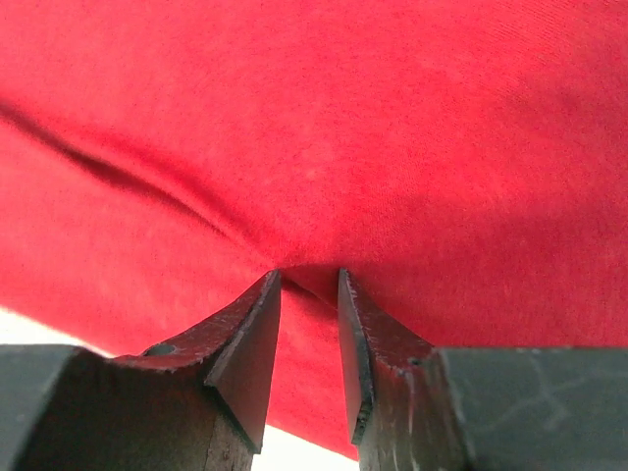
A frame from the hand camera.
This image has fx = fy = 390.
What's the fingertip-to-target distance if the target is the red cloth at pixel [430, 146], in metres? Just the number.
0.067
